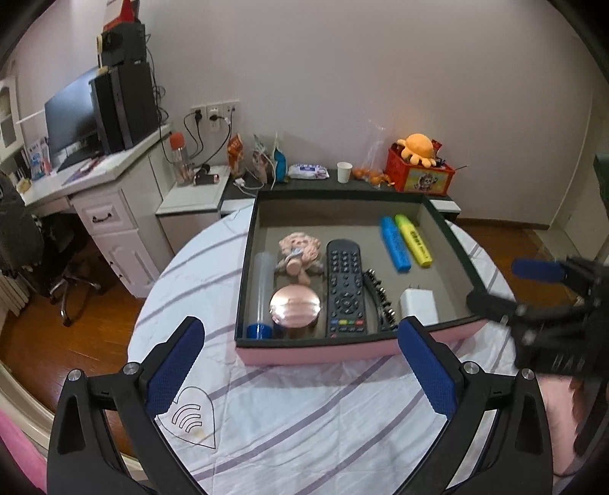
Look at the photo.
**Question:** Are the camera and the spot at x=435, y=117 separated by more than 160 cm?
**Answer:** no

**Question:** Compare the spot at x=261, y=178 with the spot at x=184, y=252: which one is closer to the camera?
**Answer:** The spot at x=184, y=252.

**Question:** Judging by depth only, is the spot at x=272, y=399 nearer to the viewer than the spot at x=201, y=64?
**Answer:** yes

